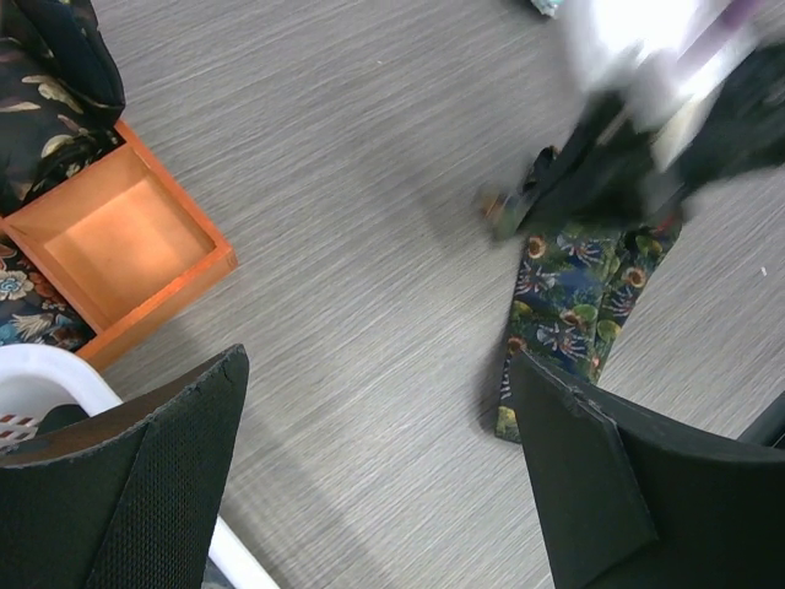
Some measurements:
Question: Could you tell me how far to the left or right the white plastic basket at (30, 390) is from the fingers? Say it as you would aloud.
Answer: sixteen centimetres left

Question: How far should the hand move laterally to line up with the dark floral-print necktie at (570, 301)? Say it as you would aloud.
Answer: fifteen centimetres right

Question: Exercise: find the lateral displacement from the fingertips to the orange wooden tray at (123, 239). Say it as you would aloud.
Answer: eighteen centimetres left

